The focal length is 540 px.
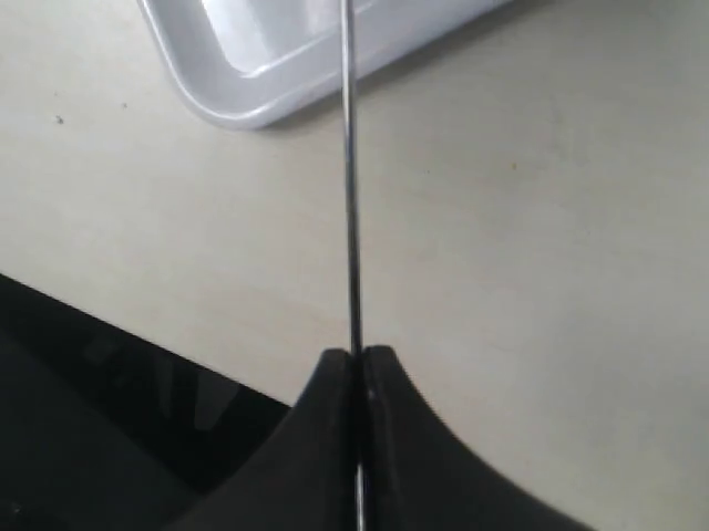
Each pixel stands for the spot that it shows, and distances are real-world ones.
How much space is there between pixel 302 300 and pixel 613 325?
10.8cm

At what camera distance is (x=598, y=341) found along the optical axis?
16.9 cm

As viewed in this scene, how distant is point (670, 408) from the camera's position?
0.165 meters

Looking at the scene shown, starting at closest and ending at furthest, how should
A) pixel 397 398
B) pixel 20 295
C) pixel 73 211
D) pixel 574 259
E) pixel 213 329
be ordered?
pixel 397 398 → pixel 574 259 → pixel 213 329 → pixel 73 211 → pixel 20 295

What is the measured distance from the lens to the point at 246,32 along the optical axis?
7.69 inches

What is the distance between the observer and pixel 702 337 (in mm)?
157

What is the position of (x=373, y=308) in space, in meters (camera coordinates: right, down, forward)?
(0.008, 0.024, 0.200)

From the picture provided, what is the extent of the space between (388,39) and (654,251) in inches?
3.94

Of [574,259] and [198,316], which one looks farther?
[198,316]

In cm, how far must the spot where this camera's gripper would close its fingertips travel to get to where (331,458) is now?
4.6

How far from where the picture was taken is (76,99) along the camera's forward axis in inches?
9.36

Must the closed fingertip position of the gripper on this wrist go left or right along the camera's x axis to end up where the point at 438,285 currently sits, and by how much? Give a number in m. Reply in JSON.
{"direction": "right", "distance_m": 0.028}

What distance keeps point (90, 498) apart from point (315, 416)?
350 mm

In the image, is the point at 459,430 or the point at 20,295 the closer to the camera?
the point at 459,430

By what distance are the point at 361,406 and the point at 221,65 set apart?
0.148 m

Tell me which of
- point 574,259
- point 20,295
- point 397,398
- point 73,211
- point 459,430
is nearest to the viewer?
point 397,398

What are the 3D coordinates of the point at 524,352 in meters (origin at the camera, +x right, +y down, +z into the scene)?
(0.056, 0.036, 0.180)

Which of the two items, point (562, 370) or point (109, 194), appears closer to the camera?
point (562, 370)

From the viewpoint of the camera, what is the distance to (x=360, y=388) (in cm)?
9.9

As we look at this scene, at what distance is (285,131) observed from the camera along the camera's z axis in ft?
0.652

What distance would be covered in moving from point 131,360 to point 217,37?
23.5 centimetres

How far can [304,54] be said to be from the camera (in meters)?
0.187

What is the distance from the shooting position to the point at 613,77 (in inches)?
5.98

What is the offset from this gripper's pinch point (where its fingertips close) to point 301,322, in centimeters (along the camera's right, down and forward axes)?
(-2.2, -0.2, 9.4)

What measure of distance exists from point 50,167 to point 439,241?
186mm

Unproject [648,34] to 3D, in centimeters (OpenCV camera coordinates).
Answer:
(7.8, -5.5, 14.6)

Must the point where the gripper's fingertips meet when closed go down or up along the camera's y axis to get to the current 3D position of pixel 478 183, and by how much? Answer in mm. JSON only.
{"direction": "up", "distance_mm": 53}
